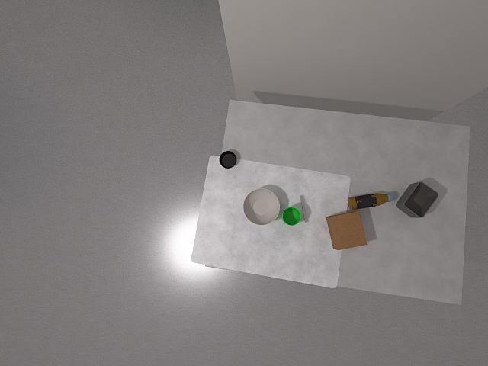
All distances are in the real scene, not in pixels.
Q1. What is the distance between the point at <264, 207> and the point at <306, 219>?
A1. about 15.1 centimetres

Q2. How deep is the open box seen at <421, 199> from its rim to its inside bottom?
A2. about 5.2 centimetres

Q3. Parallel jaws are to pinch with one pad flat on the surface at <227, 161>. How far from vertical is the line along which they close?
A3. about 1°

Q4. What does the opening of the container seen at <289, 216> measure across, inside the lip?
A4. about 5.9 centimetres

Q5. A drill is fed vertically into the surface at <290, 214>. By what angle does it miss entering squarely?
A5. about 1°

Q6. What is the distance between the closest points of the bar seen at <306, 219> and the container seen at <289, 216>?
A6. about 1.8 centimetres

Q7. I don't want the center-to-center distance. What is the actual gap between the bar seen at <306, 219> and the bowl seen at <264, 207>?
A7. about 8.9 centimetres

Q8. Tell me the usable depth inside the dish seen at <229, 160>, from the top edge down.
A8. about 1.9 centimetres

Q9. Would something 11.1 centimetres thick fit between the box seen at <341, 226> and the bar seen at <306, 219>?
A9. no

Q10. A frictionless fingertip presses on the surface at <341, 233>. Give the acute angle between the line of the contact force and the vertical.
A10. about 0°

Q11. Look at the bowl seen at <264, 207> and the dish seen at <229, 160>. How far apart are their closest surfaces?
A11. about 11.6 centimetres

